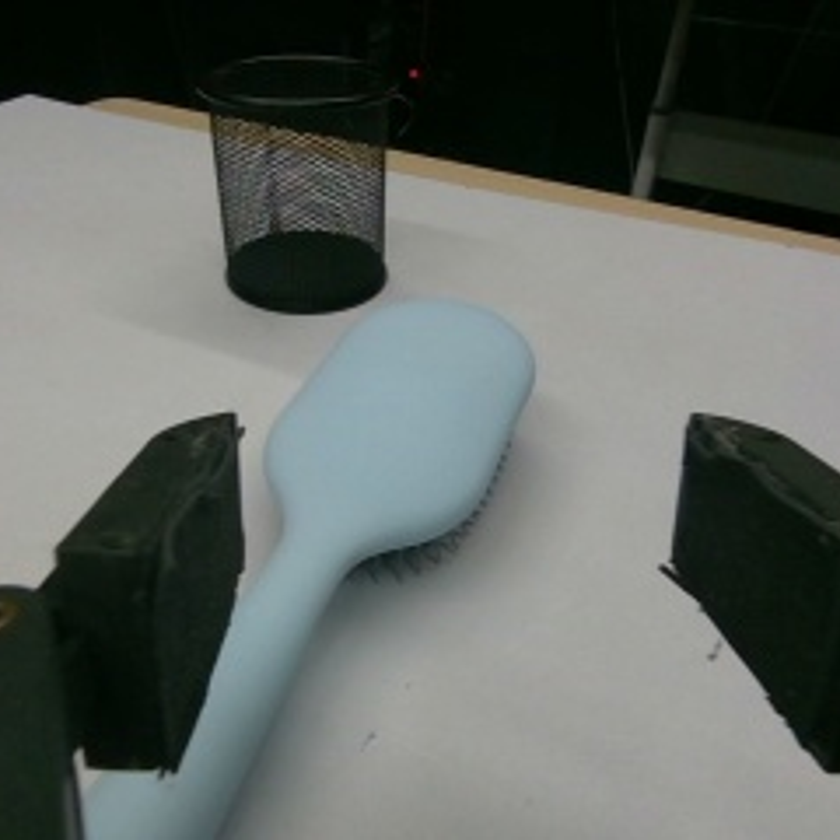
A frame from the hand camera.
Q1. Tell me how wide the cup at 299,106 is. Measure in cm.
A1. Looks like 7.4 cm.

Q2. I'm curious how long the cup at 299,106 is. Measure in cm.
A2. It's 12.4 cm long.

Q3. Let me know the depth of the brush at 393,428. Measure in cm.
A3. The brush at 393,428 sits about 23.8 cm away.

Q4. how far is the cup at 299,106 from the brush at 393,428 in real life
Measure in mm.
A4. Best guess: 151 mm.

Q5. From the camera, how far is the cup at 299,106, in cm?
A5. It's roughly 30.7 cm from the lens.

